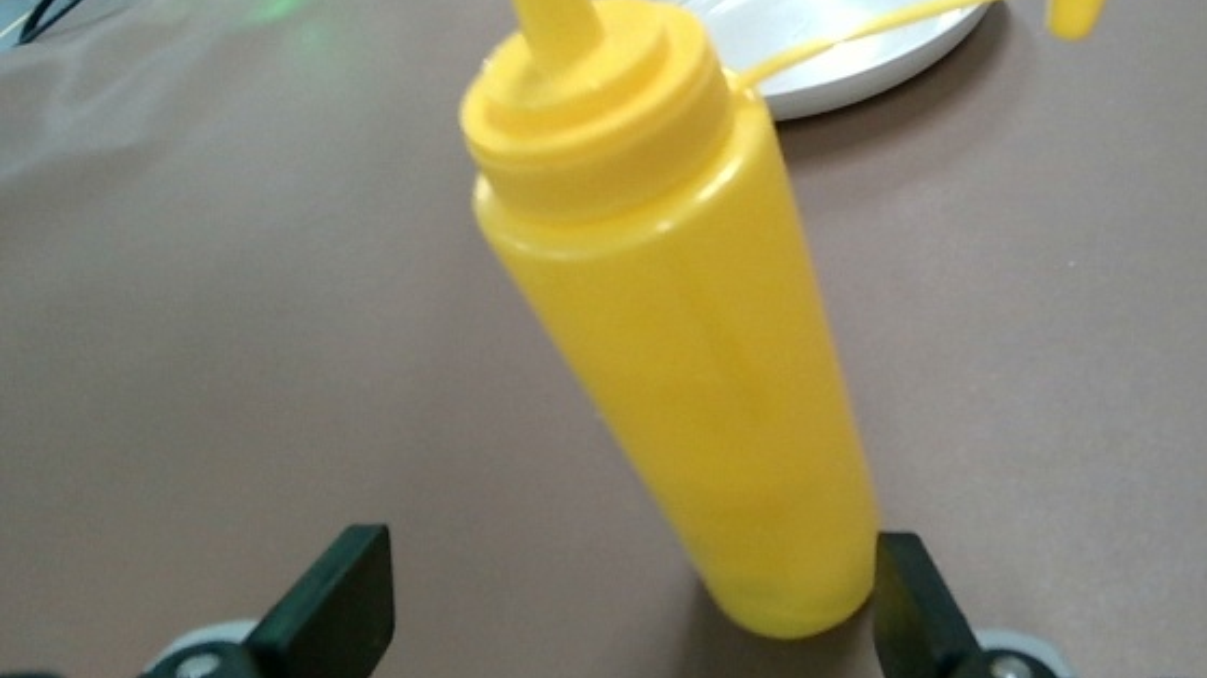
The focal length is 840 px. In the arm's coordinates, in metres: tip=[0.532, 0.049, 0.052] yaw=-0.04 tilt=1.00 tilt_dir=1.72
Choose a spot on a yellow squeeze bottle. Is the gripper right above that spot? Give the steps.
Yellow squeeze bottle: pixel (635, 208)
Going straight down, the gripper lands at: (718, 664)
Error right in the image ≈ 0.027 m, ignoring height (the point only appears left of the landing spot because of the viewpoint)
Error up in the image ≈ -0.001 m
Image right, in the arm's axes = (cos(yaw), sin(yaw)) = (cos(-0.04), sin(-0.04)) = (0.999, -0.040)
Image up, in the arm's axes = (-sin(yaw), cos(yaw)) = (0.040, 0.999)
Move = error right × image right + error up × image up = 0.027 × (0.999, -0.040) + (-0.001) × (0.040, 0.999) = (0.027, -0.002) m
Target = tip + move = (0.532, 0.049) + (0.027, -0.002) = (0.559, 0.047) m
Length of the move = √(0.027² + (-0.002)²) = 0.027 m
Lined up (within 0.02 m)? 0.027 ≥ 0.02, so no
